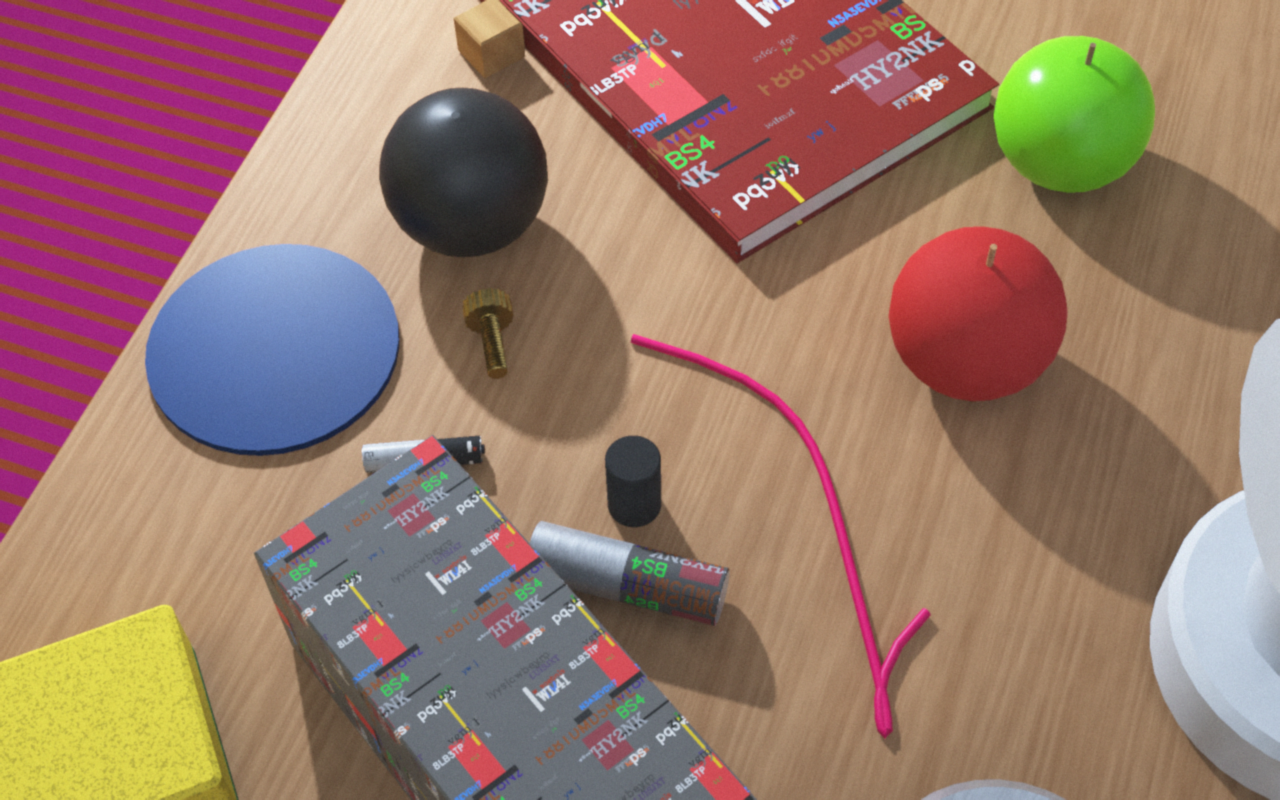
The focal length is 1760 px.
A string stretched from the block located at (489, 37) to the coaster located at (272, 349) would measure 17.1 centimetres.
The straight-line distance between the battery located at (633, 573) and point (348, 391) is 14.2 centimetres.
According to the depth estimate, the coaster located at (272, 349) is 68.9 centimetres from the camera.
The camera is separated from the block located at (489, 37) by 75.7 centimetres.
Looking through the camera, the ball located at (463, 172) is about 66.6 centimetres away.
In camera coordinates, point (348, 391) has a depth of 67.8 centimetres.
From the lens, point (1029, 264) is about 63.9 centimetres away.
